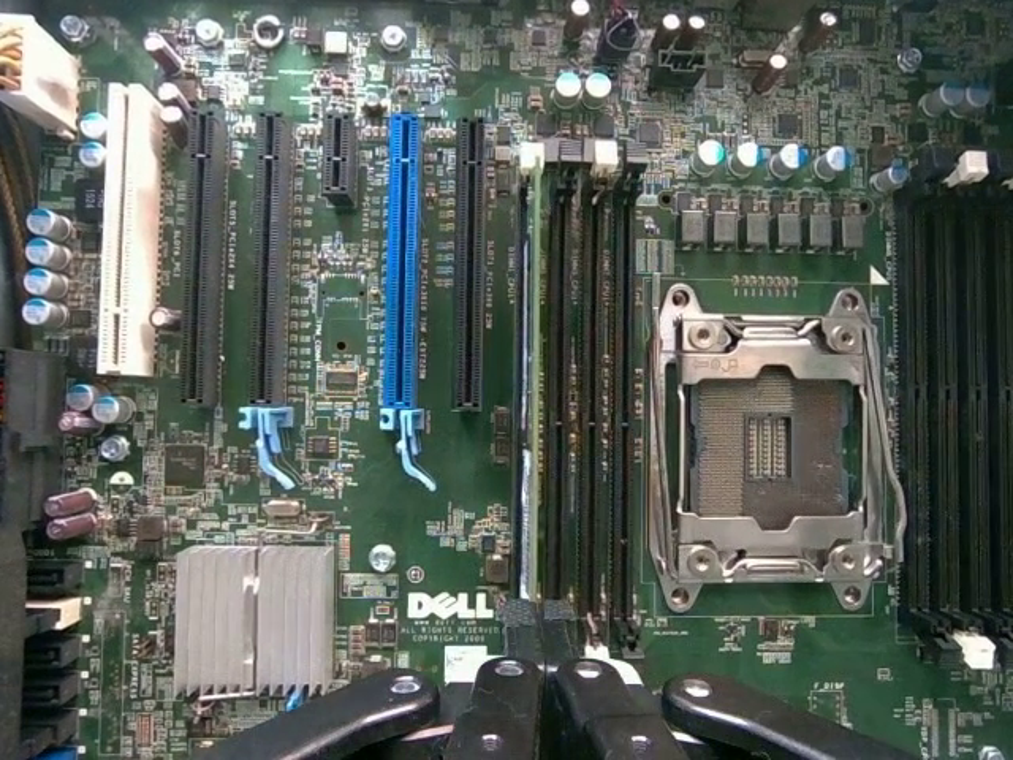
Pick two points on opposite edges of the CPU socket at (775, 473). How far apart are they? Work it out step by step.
Real size: about 8.3 cm
Opposite edges: (774, 318), (776, 582)
Size in pixels = sqrt((776 - 774)^2 + (582 - 318)^2) = 264 px
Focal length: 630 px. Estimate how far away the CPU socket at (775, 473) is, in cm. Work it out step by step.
Distance = focal length * real size / size in pixels = 630 * 8.3 / 264 = 19.8 cm
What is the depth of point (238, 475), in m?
0.193
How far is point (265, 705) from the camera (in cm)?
19.1
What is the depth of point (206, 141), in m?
0.187
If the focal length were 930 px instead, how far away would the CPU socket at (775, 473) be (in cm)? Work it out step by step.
Distance = focal length * real size / size in pixels = 930 * 8.3 / 264 = 29.2 cm
